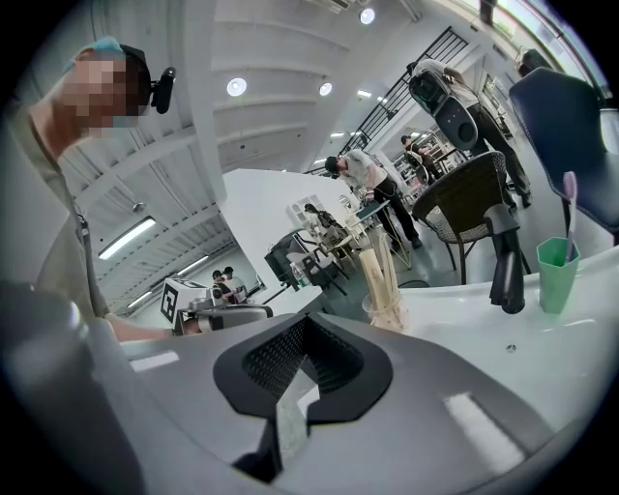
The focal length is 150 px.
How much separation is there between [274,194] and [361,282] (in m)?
2.869

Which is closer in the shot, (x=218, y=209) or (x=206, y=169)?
(x=206, y=169)

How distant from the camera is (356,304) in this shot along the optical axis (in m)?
1.373

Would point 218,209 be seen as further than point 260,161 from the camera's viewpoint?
No

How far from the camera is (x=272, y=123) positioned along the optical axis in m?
4.665

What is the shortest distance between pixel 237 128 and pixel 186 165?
159.32 inches

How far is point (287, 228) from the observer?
10.763ft

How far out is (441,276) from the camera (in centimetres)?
84.6

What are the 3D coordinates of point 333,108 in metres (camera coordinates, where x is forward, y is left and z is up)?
(4.581, -0.863, 5.317)

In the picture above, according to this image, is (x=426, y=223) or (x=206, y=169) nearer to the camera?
(x=426, y=223)

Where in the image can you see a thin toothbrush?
(573, 218)

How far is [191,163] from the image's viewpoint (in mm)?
1547

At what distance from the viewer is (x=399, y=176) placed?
4.252m

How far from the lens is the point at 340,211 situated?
13.425 feet

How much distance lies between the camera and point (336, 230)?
8.669 feet

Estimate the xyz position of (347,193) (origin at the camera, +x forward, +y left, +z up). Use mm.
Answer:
(4503, -1164, 1577)

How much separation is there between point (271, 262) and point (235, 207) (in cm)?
133.2

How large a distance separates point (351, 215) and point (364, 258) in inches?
149.93
